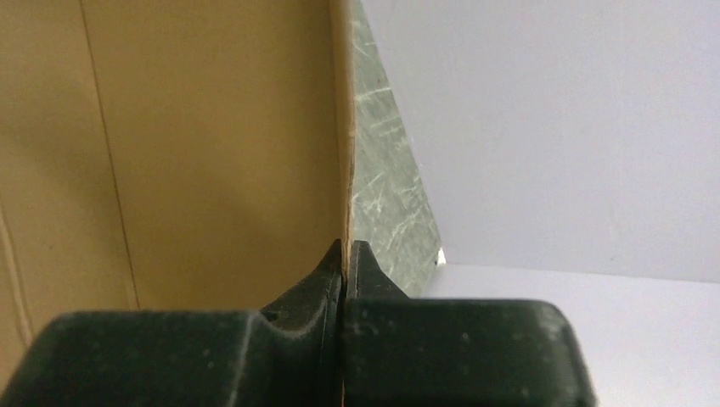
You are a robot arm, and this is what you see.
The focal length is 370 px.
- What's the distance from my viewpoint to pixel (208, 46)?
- 180 millimeters.
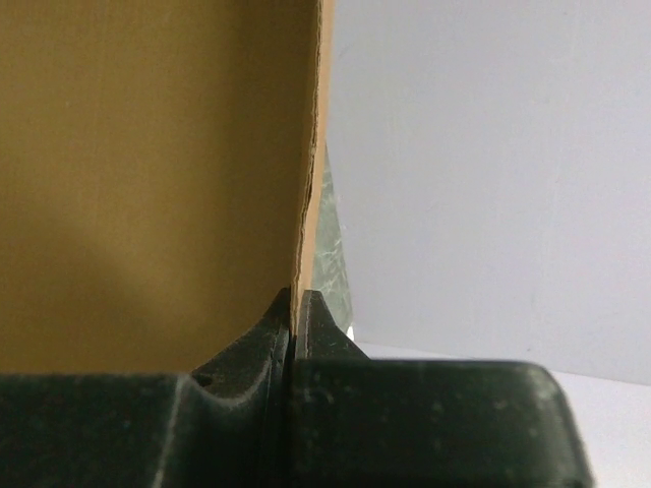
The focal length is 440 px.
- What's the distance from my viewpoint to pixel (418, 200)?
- 620 millimeters.
